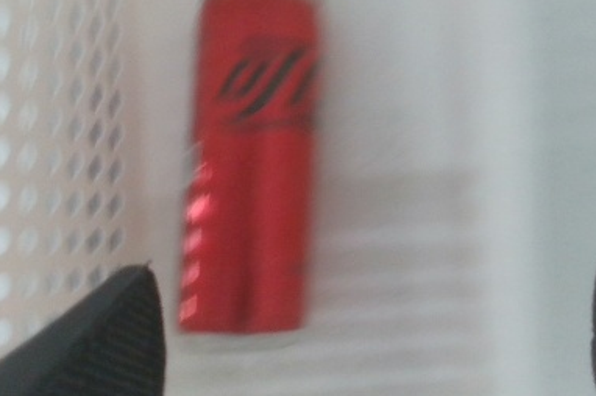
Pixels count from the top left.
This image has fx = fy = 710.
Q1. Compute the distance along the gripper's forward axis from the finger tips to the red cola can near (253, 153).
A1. 15.5cm

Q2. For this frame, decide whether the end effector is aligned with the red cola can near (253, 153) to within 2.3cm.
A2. Nope

